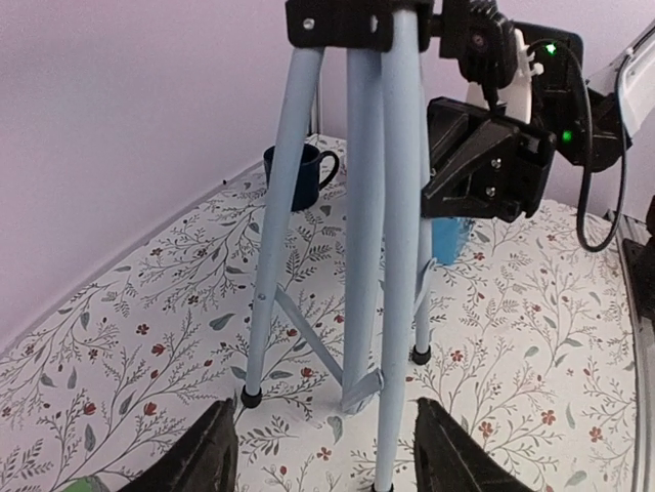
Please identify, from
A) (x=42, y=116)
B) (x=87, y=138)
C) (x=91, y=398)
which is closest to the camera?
(x=91, y=398)

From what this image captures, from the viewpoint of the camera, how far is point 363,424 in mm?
289

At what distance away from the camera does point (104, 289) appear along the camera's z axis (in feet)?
1.37

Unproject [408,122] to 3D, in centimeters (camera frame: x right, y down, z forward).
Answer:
(2.8, -3.9, 10.9)

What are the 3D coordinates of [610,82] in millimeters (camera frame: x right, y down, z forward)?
(273, -151, 231)

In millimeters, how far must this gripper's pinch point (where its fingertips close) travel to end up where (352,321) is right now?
105

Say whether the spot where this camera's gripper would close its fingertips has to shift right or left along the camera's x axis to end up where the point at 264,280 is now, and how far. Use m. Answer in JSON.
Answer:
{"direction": "left", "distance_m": 0.033}

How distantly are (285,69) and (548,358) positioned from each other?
728 mm

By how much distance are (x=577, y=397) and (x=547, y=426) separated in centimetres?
5.9

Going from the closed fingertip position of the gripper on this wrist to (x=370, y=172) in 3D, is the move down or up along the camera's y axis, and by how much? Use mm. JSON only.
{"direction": "up", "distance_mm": 82}

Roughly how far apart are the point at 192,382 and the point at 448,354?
0.886 ft

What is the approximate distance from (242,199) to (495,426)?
19.85 inches

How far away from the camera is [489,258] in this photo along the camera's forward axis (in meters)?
0.46

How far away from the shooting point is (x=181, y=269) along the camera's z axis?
45.3 cm

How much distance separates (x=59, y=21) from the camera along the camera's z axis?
28.8 cm

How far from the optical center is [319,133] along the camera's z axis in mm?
874

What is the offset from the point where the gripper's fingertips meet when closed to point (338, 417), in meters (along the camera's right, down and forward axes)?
(0.013, 0.111, 0.202)

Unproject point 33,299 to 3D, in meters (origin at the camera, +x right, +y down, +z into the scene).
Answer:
(-0.413, 0.083, 0.372)

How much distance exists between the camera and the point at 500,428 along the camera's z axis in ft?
0.89

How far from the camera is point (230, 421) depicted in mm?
94

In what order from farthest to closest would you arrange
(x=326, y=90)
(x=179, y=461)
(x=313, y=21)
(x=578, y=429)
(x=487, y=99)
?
(x=326, y=90)
(x=578, y=429)
(x=487, y=99)
(x=313, y=21)
(x=179, y=461)

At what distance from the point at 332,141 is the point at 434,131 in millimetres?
591

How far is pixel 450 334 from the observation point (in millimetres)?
365

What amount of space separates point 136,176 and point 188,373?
32.5 centimetres

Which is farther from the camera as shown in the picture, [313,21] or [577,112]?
[577,112]

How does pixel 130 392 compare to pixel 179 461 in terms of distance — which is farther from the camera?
pixel 130 392

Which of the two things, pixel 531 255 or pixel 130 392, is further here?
pixel 531 255
